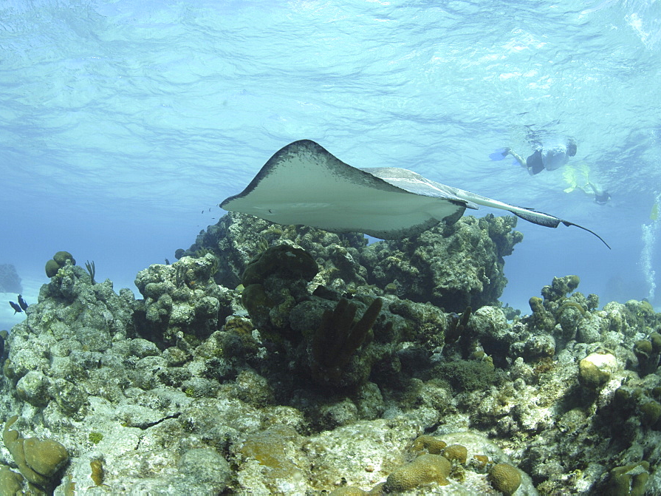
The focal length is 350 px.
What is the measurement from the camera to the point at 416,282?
6604 millimetres

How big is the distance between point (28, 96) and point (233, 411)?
91.5 feet

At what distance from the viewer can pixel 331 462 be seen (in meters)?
2.70

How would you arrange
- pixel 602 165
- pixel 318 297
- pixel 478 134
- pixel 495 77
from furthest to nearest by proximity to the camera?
pixel 602 165, pixel 478 134, pixel 495 77, pixel 318 297

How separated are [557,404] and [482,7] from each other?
15551mm

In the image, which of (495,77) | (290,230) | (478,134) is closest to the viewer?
(290,230)

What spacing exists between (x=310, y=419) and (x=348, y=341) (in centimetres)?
79

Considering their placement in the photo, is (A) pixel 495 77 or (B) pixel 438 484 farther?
(A) pixel 495 77

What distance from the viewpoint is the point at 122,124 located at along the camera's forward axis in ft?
83.7

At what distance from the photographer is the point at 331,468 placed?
8.71 ft

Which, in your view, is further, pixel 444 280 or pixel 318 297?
pixel 444 280

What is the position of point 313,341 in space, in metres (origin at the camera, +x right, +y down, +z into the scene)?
(-0.16, 0.91, 3.40)

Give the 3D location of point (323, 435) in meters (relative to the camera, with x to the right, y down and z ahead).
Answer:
(-0.06, 1.58, 2.97)

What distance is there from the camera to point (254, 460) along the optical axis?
104 inches

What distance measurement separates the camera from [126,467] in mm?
2664

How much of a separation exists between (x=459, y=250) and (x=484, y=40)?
1312 centimetres

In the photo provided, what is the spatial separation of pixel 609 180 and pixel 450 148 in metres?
16.5

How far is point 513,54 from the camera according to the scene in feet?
52.9

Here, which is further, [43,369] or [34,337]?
[34,337]

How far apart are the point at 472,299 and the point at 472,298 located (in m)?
0.07

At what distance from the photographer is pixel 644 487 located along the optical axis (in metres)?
2.51

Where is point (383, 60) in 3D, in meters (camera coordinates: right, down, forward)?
(2.62, -9.23, 17.31)

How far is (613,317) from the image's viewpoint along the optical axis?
7.11m
